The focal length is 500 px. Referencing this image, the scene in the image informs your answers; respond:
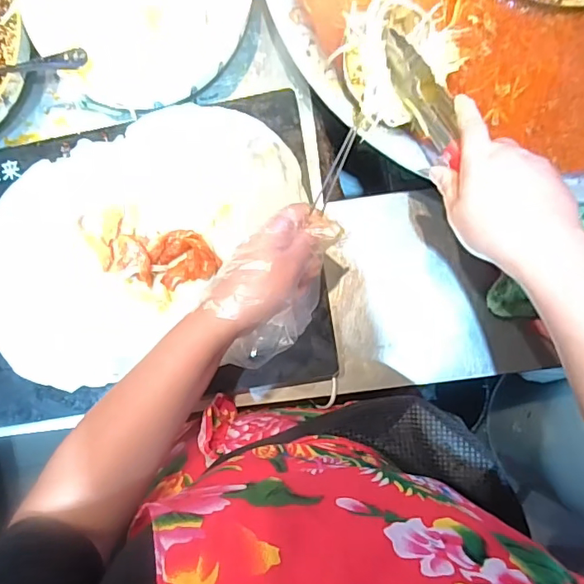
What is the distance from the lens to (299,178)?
53.5 centimetres

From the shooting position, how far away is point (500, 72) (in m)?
0.555

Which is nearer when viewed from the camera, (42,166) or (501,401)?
(42,166)

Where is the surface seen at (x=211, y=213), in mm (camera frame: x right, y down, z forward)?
(-89, -80, 535)

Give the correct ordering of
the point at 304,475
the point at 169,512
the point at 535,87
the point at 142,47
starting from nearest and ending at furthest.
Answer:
the point at 169,512 < the point at 304,475 < the point at 142,47 < the point at 535,87

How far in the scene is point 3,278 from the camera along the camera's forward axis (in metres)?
0.507

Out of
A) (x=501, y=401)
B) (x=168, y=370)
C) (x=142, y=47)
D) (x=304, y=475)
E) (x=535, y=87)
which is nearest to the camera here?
(x=304, y=475)

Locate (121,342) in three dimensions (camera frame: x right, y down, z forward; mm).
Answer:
(-185, 55, 508)

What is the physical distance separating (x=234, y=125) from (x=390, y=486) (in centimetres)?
40.4

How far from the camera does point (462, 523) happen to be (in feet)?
0.776

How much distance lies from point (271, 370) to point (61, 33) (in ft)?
1.286

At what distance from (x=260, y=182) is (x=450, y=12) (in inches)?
9.44

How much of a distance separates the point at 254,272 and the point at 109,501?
201 millimetres

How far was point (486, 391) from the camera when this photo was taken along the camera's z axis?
109.4 cm

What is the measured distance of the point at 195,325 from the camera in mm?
375

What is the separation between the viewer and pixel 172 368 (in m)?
0.363

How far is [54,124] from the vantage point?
1.817ft

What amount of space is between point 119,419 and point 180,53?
0.360 m

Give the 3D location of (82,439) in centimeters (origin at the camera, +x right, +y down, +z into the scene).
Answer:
(-15.6, 10.9, 33.6)

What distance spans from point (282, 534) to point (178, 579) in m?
0.054

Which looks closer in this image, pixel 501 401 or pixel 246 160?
pixel 246 160

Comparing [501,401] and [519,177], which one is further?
[501,401]

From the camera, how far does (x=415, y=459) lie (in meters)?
0.391
